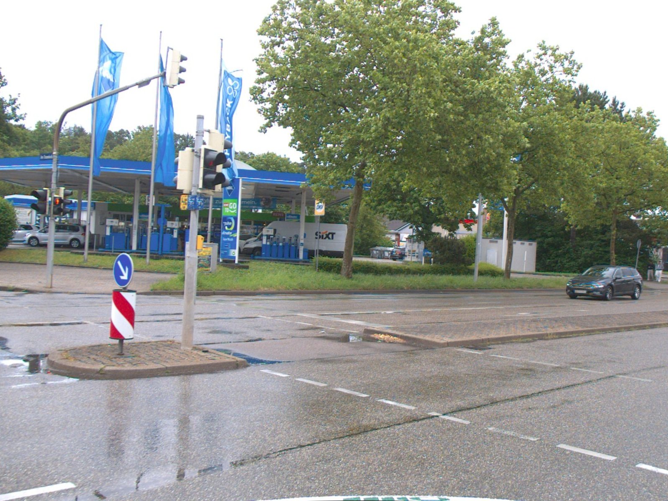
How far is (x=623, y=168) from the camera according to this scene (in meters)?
43.3

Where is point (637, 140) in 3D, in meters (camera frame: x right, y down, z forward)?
(21.19, -7.32, 46.26)

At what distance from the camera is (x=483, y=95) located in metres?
22.8

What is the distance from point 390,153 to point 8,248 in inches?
746

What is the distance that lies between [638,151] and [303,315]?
34373 millimetres

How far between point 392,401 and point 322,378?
131 centimetres

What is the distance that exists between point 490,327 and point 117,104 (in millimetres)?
23923

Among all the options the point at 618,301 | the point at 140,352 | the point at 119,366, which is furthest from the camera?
the point at 618,301

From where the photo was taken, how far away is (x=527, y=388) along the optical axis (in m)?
7.95

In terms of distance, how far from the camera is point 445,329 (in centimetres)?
1311

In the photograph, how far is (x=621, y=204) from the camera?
1880 inches

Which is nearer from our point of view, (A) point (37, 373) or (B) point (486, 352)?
(A) point (37, 373)

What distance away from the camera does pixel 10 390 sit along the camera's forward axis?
6.92 metres

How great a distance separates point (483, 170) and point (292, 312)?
518 inches

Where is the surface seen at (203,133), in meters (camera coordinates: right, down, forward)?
(-1.84, -1.57, 9.58)

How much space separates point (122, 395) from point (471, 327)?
846cm

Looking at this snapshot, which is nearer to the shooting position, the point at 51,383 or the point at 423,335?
the point at 51,383

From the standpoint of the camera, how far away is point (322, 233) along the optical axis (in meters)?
46.1

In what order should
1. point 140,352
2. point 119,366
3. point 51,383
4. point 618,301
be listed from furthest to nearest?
1. point 618,301
2. point 140,352
3. point 119,366
4. point 51,383

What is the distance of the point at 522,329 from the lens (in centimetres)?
1374

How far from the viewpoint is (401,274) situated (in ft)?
109

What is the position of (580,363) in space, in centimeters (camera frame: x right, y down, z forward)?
(377, 164, 1015)

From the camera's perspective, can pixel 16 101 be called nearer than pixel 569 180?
Yes
